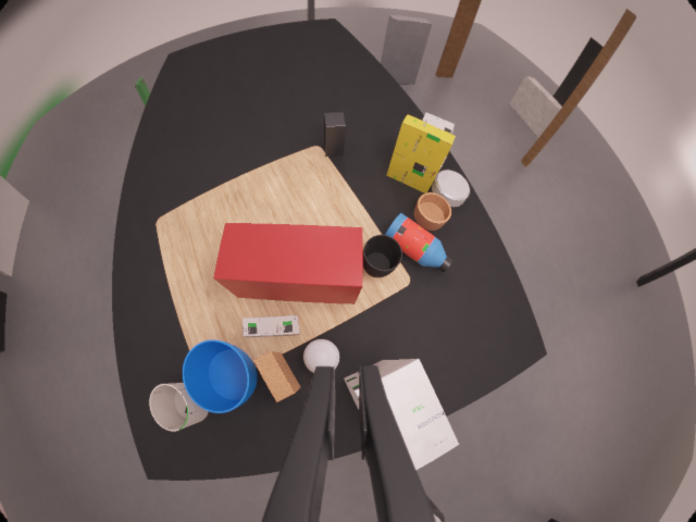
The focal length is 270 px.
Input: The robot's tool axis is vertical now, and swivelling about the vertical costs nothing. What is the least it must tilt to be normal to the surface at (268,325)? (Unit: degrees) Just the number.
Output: 0
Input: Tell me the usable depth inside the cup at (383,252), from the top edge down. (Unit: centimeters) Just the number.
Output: 5.7
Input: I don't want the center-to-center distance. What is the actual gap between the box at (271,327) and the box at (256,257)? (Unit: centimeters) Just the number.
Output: 2.7
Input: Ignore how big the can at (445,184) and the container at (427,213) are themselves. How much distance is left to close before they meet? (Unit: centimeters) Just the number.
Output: 1.1
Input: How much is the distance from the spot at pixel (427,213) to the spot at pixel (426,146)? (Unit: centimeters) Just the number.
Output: 14.5
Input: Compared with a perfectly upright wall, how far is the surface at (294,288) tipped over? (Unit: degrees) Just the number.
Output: 1
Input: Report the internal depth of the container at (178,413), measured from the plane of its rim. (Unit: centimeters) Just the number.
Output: 7.7
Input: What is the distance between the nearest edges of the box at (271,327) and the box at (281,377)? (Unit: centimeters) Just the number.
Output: 2.9
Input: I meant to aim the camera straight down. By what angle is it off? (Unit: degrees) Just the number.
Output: 22
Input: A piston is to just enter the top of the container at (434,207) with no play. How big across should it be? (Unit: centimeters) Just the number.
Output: 6.5
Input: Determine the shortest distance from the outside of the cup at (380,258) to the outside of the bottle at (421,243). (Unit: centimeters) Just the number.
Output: 1.1
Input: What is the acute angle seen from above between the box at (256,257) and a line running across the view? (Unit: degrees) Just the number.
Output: 1
